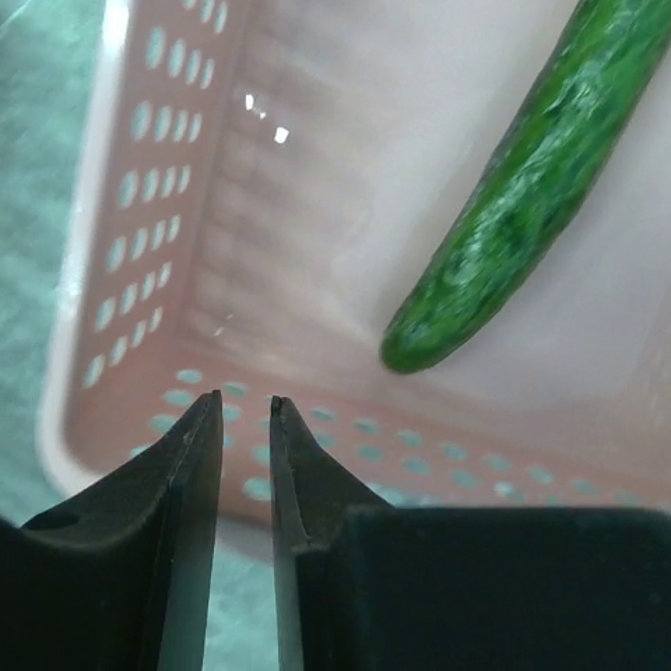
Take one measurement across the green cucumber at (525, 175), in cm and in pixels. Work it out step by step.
Actual size ≈ 2.8 cm
Opposite edges: (492, 156), (580, 207)
Size in the image = sqrt((580 - 492)^2 + (207 - 156)^2) = 102 px
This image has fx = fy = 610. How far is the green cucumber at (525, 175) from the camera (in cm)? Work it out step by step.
Distance = focal length * actual size / size in the image = 610 * 2.8 / 102 = 16.7 cm
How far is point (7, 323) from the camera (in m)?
0.223
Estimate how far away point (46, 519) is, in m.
0.075
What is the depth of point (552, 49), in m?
0.177
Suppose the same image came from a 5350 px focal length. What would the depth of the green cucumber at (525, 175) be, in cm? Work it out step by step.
Distance = focal length * actual size / size in the image = 5350 * 2.8 / 102 = 146.9 cm
